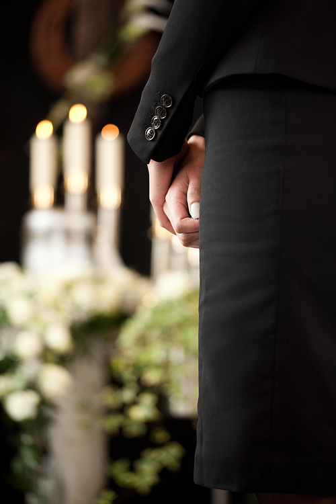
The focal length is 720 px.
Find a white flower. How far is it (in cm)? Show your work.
Position in the image: (54, 381)
Edges: (42, 365), (64, 395)
Size in pixels = sqrt((64 - 42)^2 + (395 - 365)^2) = 37 px
Actual size: about 6.4 cm
Depth = focal length * actual size / size in pixels = 720 * 6.4 / 37 = 124.5 cm
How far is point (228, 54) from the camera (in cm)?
75.0
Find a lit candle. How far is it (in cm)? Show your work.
Position in the image: (76, 156)
Edges: (75, 210), (78, 103)
Size in pixels = sqrt((78 - 75)^2 + (210 - 103)^2) = 107 px
Actual size: about 25.7 cm
Depth = focal length * actual size / size in pixels = 720 * 25.7 / 107 = 172.9 cm
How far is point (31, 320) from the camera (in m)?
1.313
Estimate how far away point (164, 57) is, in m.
0.763
